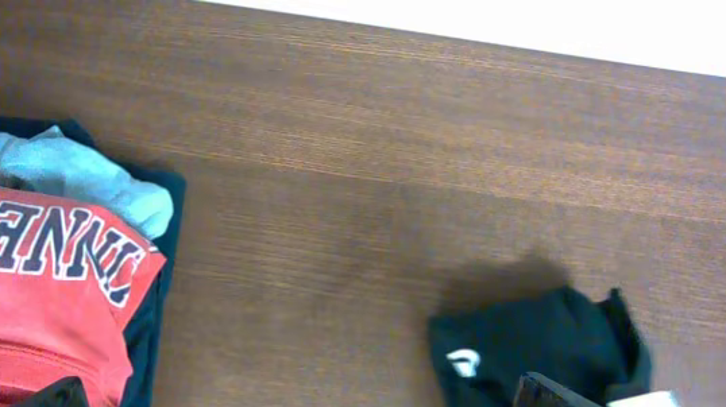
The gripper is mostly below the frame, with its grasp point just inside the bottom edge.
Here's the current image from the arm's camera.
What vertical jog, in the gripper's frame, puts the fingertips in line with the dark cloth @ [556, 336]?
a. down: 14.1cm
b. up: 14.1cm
a.
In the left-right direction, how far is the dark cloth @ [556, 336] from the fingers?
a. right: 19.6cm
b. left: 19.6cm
a.
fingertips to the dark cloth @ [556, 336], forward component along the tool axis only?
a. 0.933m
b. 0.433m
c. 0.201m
c.
